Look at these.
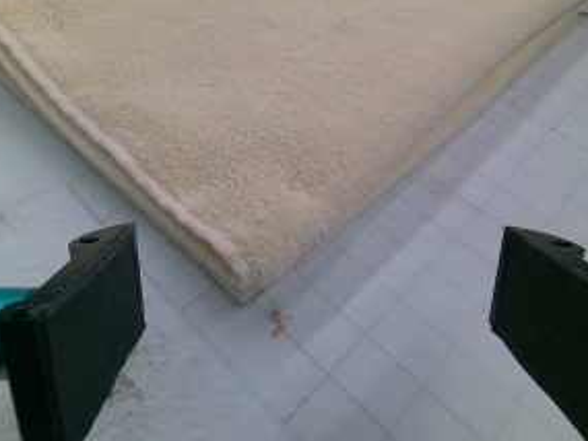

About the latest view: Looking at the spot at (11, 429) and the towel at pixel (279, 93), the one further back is the towel at pixel (279, 93).
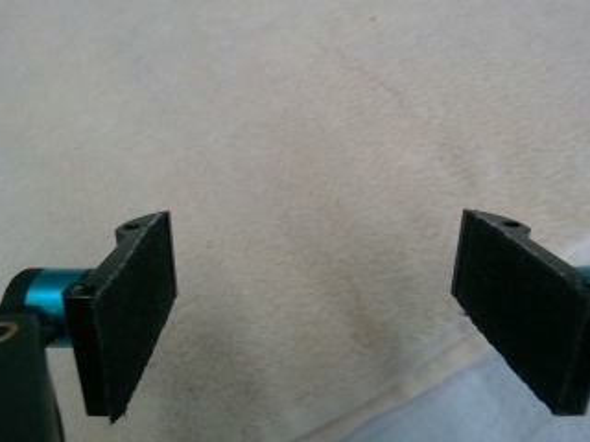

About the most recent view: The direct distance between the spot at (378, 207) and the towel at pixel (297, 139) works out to 4 cm.
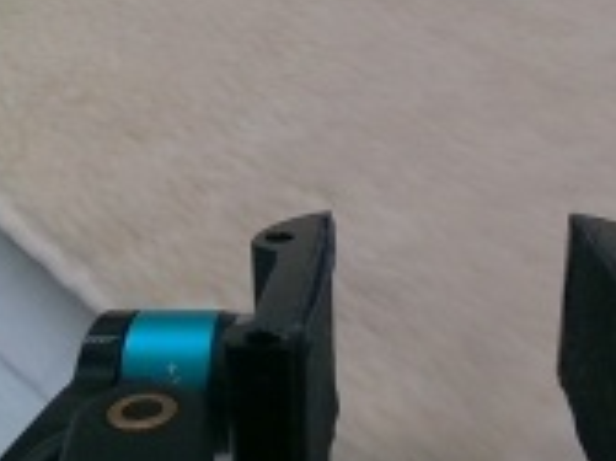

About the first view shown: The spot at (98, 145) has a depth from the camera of 16 cm.
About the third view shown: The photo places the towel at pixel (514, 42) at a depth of 22 cm.
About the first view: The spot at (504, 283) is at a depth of 10 cm.
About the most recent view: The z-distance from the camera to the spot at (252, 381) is 7 cm.
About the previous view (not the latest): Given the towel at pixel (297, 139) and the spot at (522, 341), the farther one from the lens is the towel at pixel (297, 139).
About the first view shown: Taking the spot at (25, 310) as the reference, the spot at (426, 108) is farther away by 12 cm.
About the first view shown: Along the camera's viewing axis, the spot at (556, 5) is 26 cm out.
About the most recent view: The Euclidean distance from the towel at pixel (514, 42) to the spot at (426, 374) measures 10 cm.
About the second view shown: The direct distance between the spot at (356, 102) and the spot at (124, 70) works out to 11 cm.
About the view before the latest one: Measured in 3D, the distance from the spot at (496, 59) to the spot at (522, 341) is 16 cm.
